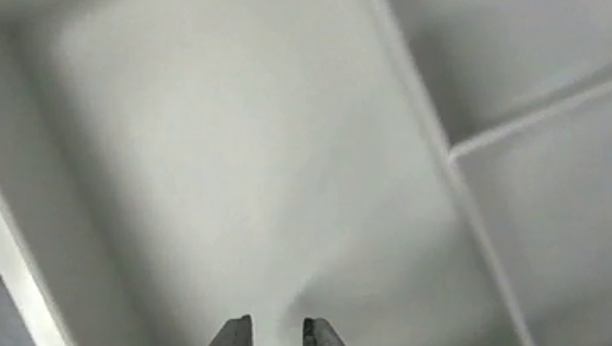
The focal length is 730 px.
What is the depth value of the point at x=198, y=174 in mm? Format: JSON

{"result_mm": 173}

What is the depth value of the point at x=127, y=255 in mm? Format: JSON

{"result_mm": 175}

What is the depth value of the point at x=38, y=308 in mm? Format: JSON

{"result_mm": 140}

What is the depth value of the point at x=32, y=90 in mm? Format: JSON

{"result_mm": 166}

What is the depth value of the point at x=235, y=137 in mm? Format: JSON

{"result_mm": 171}

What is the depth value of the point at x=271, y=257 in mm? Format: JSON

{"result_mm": 172}

